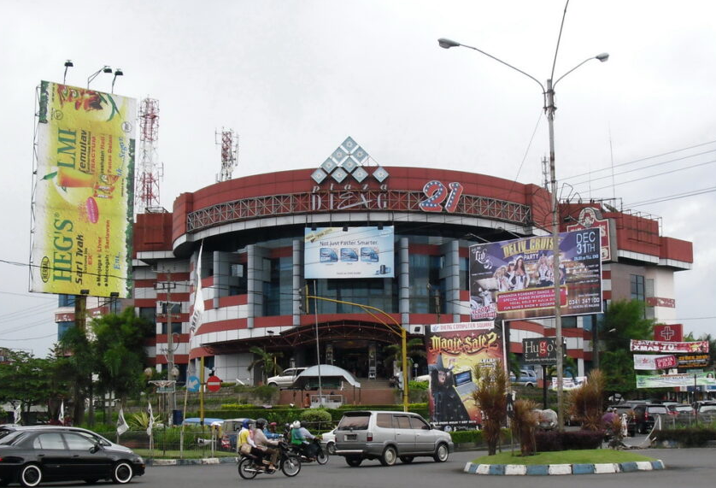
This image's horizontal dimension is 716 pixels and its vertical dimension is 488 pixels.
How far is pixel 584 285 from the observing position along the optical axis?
4095cm

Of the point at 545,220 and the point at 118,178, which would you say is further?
the point at 545,220

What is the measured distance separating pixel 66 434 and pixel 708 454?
62.8ft

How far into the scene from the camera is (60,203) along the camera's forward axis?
199 ft

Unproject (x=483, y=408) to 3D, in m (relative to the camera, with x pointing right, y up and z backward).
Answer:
(3.32, -4.37, -23.41)

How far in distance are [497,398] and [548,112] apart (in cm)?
833

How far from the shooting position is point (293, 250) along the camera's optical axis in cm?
7289

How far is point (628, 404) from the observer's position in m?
47.8

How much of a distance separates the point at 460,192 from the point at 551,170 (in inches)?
1802

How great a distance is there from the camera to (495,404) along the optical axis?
23196 millimetres

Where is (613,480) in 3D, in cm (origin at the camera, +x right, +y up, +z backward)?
(532, -493, -1830)

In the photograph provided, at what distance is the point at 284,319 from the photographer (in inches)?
2844

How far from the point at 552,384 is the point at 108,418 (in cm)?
3172

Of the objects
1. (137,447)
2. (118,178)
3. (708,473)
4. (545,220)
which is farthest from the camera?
(545,220)

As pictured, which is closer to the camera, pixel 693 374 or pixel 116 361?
pixel 116 361

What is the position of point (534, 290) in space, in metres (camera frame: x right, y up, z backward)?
(8.33, -2.18, -41.73)

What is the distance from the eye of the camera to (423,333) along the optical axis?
69.6 meters

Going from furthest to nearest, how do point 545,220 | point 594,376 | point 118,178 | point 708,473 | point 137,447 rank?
point 545,220, point 118,178, point 137,447, point 594,376, point 708,473

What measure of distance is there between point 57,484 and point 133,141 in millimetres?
45326

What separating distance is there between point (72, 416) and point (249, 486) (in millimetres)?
34690

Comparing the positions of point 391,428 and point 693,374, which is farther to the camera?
point 693,374

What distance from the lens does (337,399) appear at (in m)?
57.6

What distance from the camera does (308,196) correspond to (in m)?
71.6
